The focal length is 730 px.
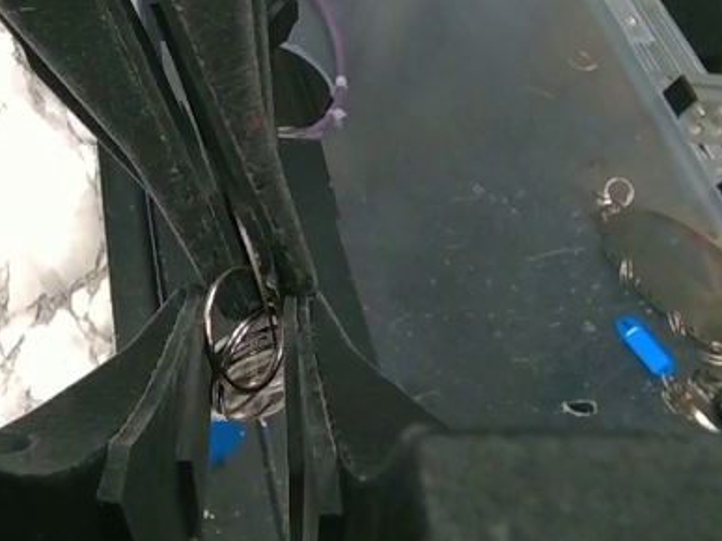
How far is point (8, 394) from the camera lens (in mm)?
358

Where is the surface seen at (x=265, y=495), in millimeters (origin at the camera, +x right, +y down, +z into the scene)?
(-51, 117, 389)

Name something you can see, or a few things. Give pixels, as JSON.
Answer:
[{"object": "blue key", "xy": [222, 441]}, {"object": "keyring", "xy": [247, 342]}]

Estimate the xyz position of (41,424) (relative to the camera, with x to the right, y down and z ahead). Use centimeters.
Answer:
(-3.5, 1.7, 7.8)

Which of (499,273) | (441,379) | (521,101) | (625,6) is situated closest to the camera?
(441,379)

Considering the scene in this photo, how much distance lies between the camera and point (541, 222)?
574 mm

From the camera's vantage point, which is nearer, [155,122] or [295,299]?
[155,122]

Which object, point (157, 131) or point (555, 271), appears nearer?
point (157, 131)

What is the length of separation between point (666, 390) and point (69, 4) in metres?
0.519

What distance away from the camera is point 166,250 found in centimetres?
43.5

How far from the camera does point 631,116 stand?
27.30 inches

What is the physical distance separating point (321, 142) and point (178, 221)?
1.339ft

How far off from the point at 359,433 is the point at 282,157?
1.432ft

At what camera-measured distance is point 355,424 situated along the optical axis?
82 mm

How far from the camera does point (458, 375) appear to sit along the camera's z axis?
1.549ft

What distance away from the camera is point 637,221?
61.7 cm

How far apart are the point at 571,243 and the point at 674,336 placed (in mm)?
98

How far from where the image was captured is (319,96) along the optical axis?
0.548 meters
